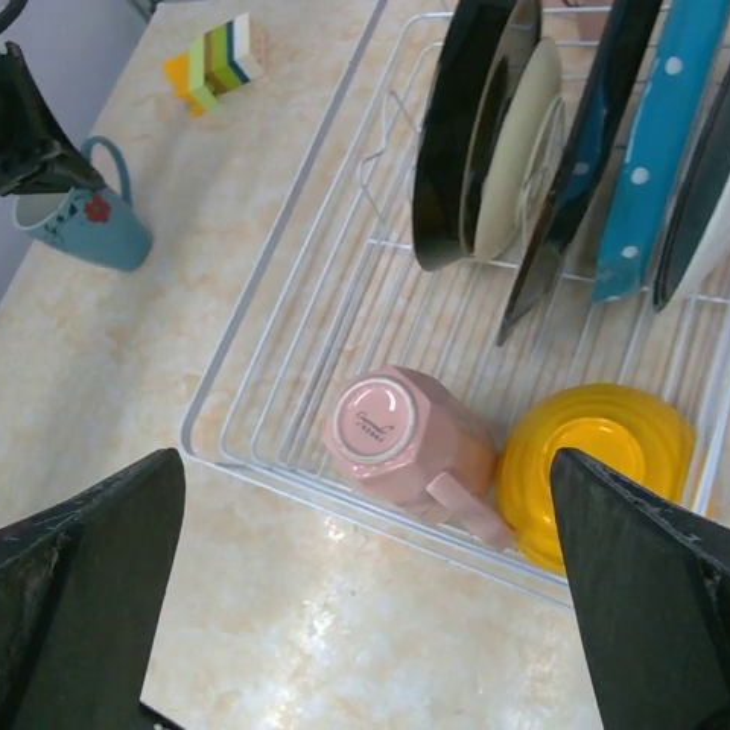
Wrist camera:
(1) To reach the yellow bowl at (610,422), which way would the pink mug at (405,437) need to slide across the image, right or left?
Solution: Right
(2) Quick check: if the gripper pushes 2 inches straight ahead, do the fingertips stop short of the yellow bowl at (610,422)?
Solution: Yes
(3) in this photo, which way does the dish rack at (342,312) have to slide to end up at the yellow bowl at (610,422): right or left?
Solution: Right
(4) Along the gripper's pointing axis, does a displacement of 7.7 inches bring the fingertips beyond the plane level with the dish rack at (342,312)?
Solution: No
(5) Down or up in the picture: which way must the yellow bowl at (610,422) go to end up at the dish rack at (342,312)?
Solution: Up
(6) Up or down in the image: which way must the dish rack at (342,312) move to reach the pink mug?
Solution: Down
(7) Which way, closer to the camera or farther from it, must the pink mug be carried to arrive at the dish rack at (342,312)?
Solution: Farther
